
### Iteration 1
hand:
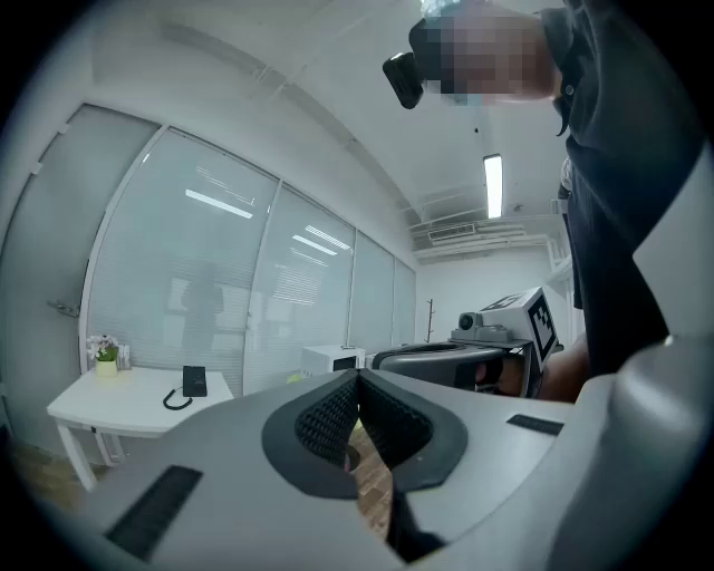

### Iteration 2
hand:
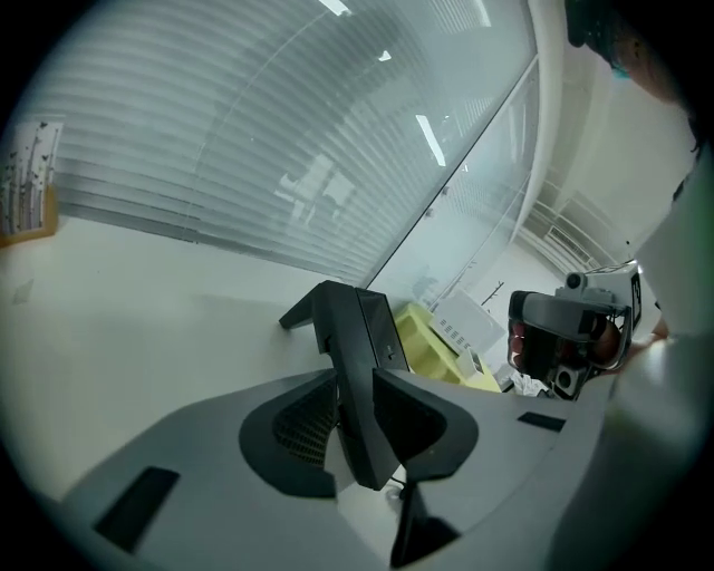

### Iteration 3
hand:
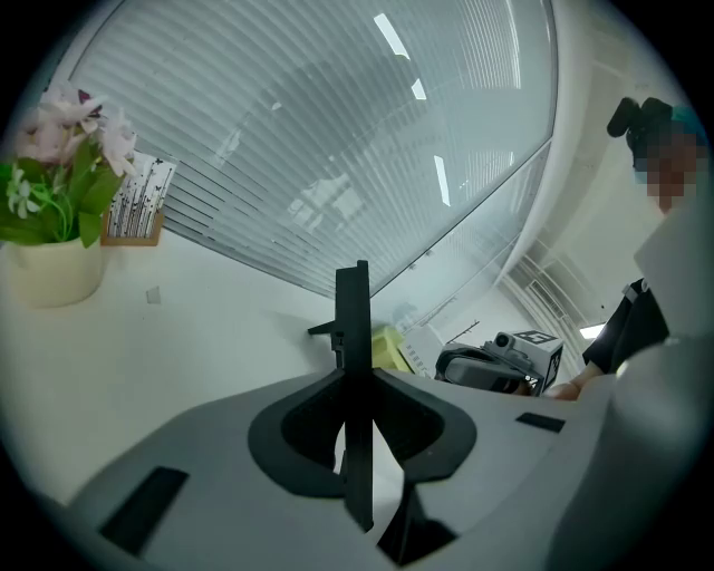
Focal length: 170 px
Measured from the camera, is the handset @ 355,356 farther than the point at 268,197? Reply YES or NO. NO.
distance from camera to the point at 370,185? Looking through the camera, the point at 370,185 is about 0.39 metres away.
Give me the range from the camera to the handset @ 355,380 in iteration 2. Seen from the camera, the handset @ 355,380 in iteration 2 lies at a depth of 0.13 metres.
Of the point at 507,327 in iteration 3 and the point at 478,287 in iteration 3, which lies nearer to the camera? Looking at the point at 507,327 in iteration 3 and the point at 478,287 in iteration 3, the camera sits closer to the point at 478,287 in iteration 3.
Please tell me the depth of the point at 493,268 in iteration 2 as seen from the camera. The point at 493,268 in iteration 2 lies at roughly 2.69 metres from the camera.
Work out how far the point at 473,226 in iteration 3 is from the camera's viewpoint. Measured from the camera, the point at 473,226 in iteration 3 is 0.75 metres away.
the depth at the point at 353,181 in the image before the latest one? The depth of the point at 353,181 in the image before the latest one is 0.33 metres.
